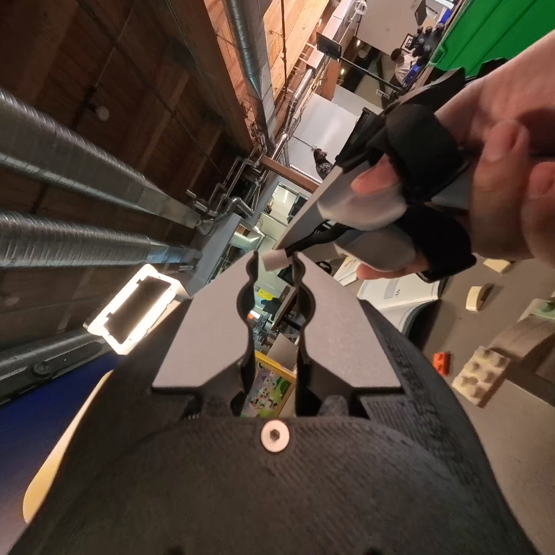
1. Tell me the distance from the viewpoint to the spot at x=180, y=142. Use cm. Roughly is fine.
around 376 cm
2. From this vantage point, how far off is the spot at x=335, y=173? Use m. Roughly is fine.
around 0.14 m
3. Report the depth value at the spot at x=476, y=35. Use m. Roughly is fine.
around 0.26 m
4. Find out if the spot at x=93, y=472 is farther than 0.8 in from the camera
yes
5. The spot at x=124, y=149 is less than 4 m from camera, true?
yes
